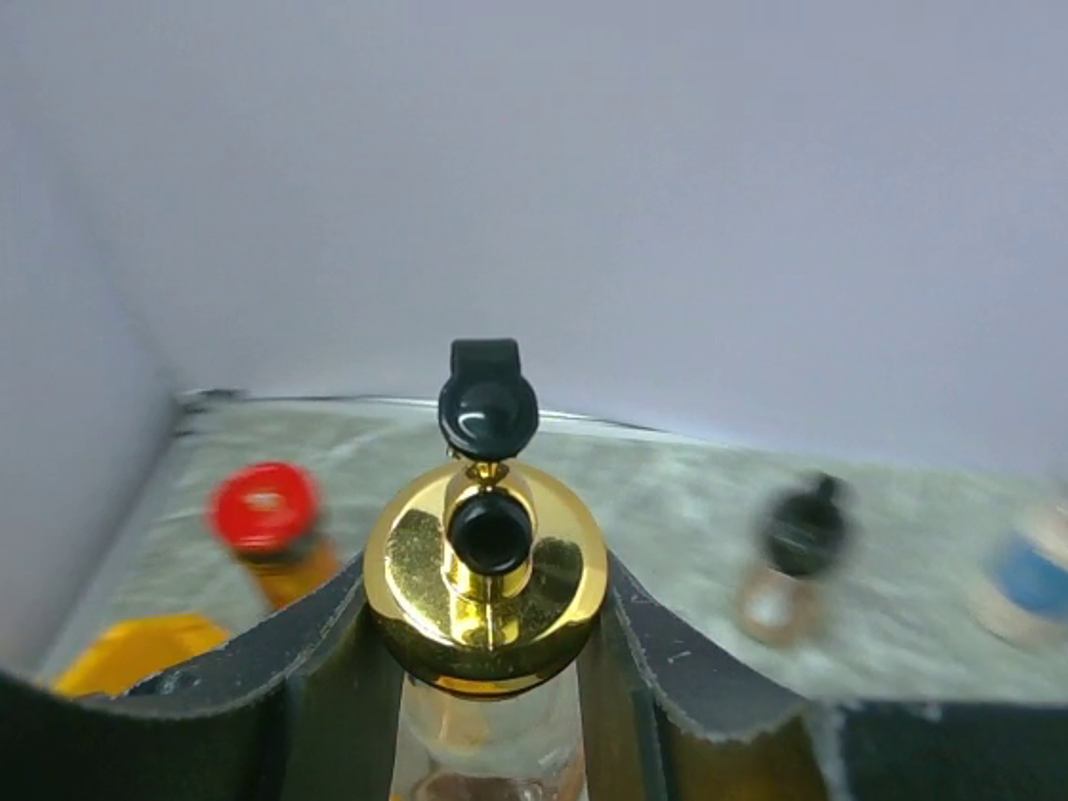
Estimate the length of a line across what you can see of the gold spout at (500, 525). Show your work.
Physical size ≈ 3.5 cm
Edge pixels: (410, 486), (604, 570)
Size in pixels = √((604 - 410)² + (570 - 486)²) = 211 px
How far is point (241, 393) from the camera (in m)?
0.730
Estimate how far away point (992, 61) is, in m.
0.410
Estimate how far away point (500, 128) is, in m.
0.489
